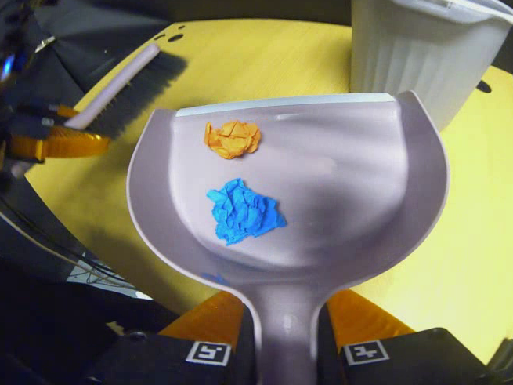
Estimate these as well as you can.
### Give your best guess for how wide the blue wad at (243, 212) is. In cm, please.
about 4.1 cm

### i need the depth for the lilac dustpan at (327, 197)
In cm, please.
about 15.8 cm

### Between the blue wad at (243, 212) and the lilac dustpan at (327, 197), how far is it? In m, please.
about 0.055 m

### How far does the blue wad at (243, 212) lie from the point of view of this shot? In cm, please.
about 15.6 cm

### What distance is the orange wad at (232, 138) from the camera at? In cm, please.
about 17.3 cm

